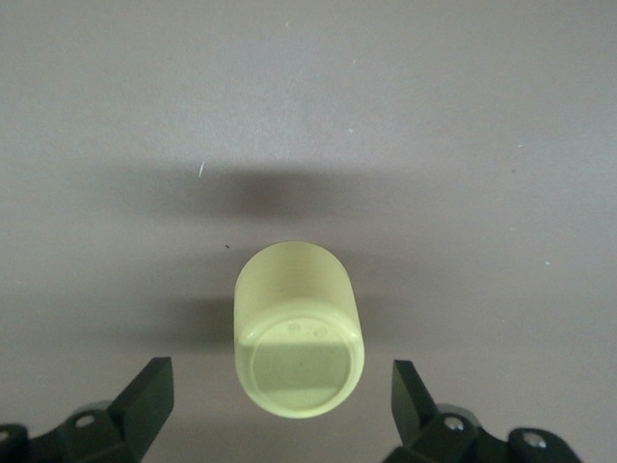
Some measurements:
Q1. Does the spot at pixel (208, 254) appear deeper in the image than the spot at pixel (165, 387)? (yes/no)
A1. yes

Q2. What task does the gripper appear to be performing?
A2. The gripper appears to be approaching a cup with its jaws open, possibly in order to grasp it.

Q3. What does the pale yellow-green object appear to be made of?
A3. It appears to be made of plastic.

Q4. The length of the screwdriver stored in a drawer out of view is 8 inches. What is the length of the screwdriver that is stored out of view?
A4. 8 inches.

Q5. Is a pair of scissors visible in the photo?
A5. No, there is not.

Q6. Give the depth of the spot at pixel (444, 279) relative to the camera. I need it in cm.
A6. 24.8 centimetres

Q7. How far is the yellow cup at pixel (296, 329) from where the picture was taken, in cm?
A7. 15.4 centimetres

